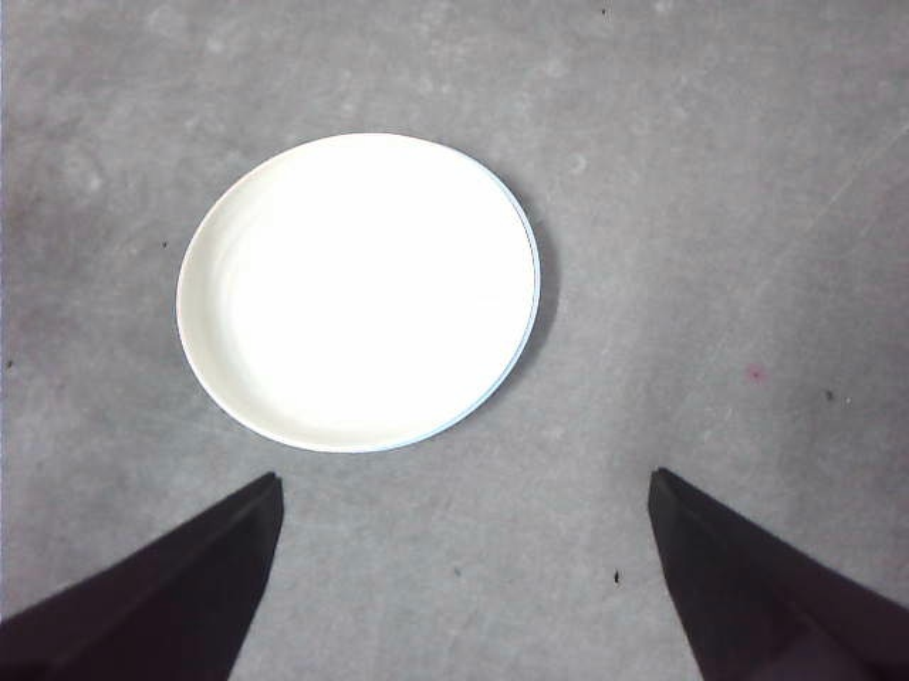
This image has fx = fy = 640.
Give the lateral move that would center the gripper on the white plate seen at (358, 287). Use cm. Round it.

left: 7 cm

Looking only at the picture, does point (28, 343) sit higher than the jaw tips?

yes

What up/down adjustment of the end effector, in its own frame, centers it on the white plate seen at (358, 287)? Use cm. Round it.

down: 4 cm

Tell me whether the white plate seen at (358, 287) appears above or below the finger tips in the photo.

above

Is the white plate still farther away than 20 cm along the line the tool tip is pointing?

yes

